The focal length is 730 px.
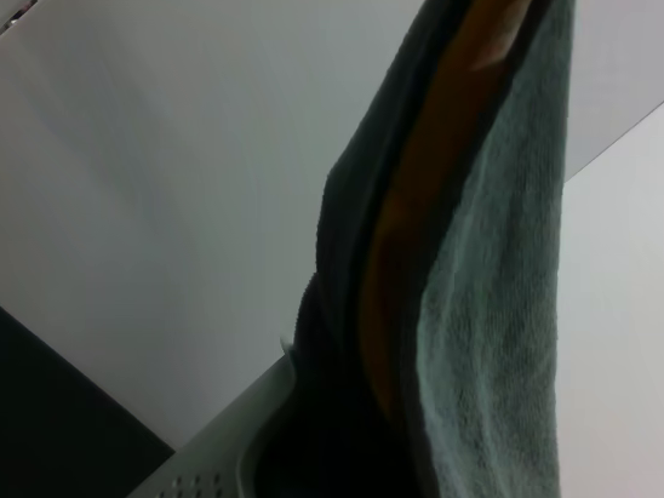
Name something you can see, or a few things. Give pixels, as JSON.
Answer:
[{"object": "towel", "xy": [416, 217]}]

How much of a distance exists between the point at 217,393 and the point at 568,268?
1.007 ft

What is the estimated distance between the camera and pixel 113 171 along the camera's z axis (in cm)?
56.8

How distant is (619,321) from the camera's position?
504 millimetres

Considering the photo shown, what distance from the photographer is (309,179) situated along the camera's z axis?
577 mm

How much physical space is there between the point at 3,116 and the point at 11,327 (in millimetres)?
170

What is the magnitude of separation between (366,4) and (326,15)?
3.0 centimetres

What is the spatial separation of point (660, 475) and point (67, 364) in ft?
1.50

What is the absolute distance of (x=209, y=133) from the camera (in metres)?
0.56

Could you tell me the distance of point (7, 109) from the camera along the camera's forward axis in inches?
21.70

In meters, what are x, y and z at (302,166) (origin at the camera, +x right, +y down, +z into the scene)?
(-0.023, -0.065, 0.574)

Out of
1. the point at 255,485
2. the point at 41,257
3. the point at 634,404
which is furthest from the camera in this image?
the point at 41,257

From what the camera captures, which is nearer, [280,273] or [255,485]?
[255,485]

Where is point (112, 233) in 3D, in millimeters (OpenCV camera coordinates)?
(-175, -12, 583)

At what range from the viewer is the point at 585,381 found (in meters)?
0.49

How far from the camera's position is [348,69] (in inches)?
21.80

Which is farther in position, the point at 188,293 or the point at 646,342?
the point at 188,293

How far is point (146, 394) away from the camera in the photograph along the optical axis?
629 mm
